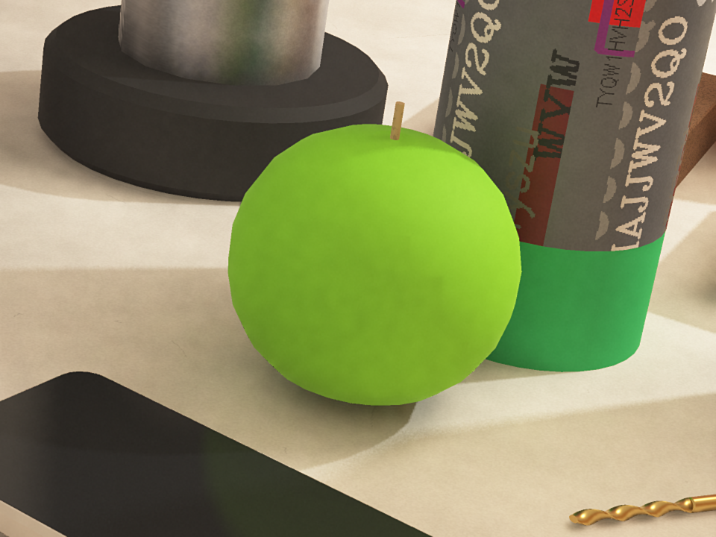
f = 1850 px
The distance from the camera to the spot at pixel <87, 23> is 27.3 inches.
The distance from the camera to the spot at pixel <514, 342> is 21.8 inches.
The distance from the camera to the spot at pixel <312, 227> is 18.9 inches.
The distance from the camera to the spot at pixel <458, 253> is 19.0 inches.
The distance from the camera to the spot at pixel <311, 187> is 19.1 inches.
The distance from the camera to the spot at pixel <667, 494> is 19.6 inches.
